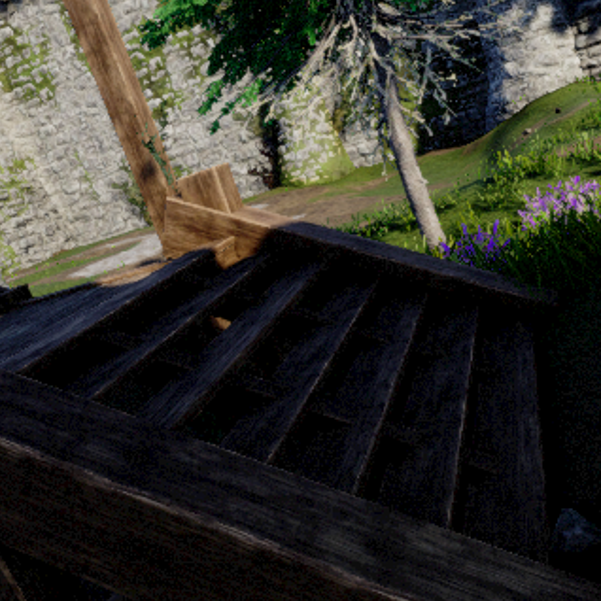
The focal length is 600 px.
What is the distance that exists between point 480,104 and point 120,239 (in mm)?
17385

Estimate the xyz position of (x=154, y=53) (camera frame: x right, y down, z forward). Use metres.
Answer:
(-7.03, -11.71, 29.48)

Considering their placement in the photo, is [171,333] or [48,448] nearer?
[48,448]

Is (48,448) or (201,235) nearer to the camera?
(48,448)

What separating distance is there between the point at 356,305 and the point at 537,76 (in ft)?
68.0

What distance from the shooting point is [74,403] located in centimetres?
235

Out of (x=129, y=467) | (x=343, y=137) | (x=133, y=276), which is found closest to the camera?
(x=129, y=467)

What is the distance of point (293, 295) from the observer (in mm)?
3975

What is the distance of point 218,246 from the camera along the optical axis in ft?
15.3

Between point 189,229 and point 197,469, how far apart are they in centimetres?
316

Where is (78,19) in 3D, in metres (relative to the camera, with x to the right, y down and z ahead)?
(-2.21, -2.77, 6.14)

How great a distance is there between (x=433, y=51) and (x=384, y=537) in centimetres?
2672

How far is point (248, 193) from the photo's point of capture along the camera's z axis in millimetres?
30472

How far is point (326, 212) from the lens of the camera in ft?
70.0

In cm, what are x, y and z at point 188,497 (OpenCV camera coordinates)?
(-38, 67, 200)

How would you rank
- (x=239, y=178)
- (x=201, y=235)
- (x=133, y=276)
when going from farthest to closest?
(x=239, y=178) → (x=133, y=276) → (x=201, y=235)

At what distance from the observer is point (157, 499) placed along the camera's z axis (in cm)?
197

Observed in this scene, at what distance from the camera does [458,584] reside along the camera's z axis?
187cm

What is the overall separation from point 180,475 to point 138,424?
0.32m

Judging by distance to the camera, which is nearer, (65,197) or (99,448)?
(99,448)

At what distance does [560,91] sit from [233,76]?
16.1 metres

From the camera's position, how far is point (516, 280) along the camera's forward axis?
4651 millimetres

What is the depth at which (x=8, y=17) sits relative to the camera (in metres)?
31.2
